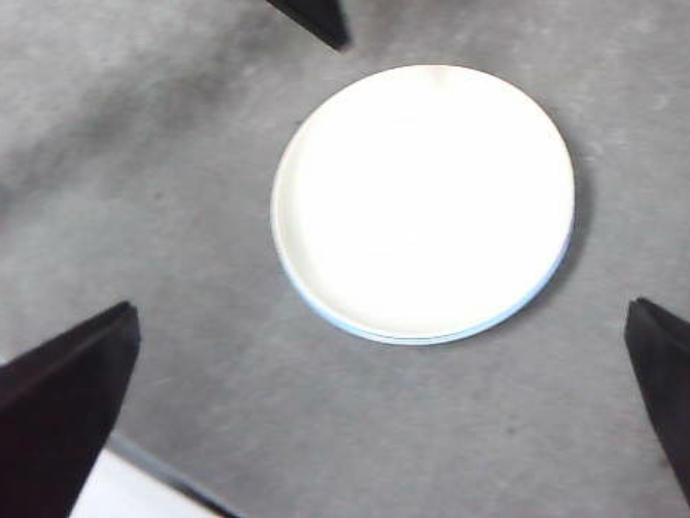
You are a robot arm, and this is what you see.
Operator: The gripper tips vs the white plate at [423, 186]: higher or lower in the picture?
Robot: lower
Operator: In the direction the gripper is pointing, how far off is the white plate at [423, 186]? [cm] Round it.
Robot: 33 centimetres
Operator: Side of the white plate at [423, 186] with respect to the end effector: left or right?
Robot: right
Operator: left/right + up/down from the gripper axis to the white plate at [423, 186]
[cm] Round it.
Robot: right: 3 centimetres, then down: 12 centimetres
